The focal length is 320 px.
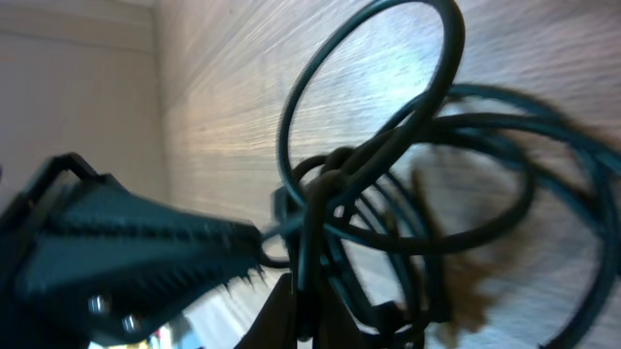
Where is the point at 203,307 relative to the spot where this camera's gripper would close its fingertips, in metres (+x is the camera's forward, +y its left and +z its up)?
(0.532, 0.208, -0.234)

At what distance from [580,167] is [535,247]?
3.7cm

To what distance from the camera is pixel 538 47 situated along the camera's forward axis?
0.123 meters

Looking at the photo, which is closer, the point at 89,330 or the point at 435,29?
the point at 89,330

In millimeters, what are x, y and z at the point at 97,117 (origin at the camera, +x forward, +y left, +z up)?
(758, 510, 136)

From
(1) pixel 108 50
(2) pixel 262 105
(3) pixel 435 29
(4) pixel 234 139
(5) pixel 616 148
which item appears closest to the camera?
(5) pixel 616 148

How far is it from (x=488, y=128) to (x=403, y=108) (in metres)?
0.049

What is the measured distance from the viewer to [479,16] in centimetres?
14.1

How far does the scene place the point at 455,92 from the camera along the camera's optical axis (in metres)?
0.151

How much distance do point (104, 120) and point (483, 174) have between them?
0.860 m

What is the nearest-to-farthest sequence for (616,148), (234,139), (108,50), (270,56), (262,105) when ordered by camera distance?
1. (616,148)
2. (270,56)
3. (262,105)
4. (234,139)
5. (108,50)

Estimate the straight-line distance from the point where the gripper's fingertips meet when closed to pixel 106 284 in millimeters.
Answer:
73

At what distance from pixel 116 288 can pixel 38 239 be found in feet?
0.104

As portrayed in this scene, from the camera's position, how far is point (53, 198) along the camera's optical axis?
127 mm

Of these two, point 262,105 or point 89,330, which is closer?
point 89,330

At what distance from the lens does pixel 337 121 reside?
23.0 centimetres

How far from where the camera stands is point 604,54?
0.108 meters

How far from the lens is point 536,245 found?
13.0cm

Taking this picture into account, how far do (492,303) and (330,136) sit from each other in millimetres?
146

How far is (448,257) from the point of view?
0.540 feet

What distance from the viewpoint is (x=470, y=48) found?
14.6 cm

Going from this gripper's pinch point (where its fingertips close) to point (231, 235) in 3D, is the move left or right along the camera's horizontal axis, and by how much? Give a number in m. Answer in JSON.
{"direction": "left", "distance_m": 0.030}

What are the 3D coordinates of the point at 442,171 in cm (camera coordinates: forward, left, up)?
(16.3, -7.0, 0.1)

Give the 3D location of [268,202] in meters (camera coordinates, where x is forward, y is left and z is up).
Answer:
(0.337, 0.042, -0.030)

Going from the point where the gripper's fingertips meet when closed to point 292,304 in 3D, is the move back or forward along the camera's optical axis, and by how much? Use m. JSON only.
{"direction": "back", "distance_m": 0.023}

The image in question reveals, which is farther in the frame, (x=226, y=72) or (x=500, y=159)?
(x=226, y=72)

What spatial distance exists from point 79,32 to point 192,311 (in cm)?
70.3
